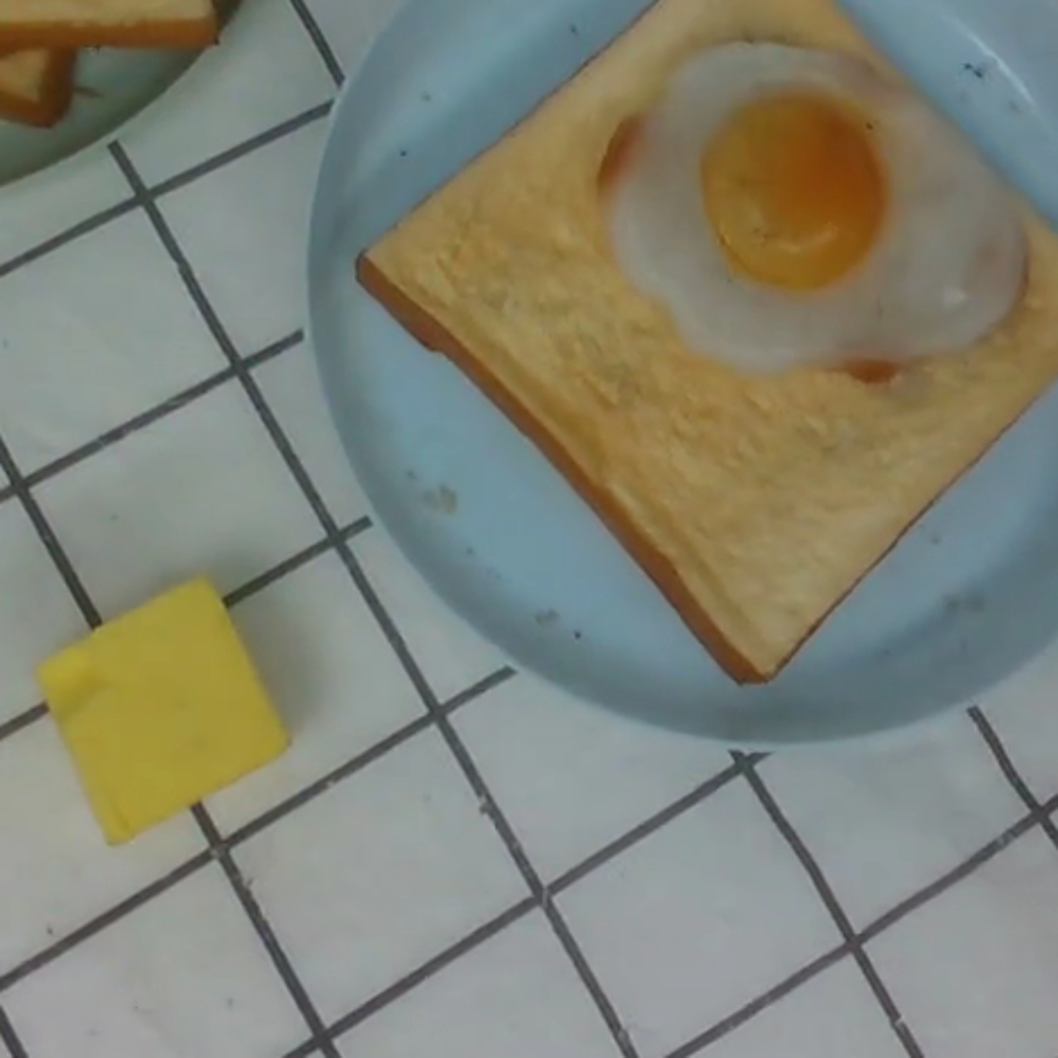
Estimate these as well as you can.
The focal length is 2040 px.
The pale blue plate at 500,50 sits 17.3 in from the camera.
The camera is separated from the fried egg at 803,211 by 16.5 in.
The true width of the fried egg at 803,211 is 3.1 in.
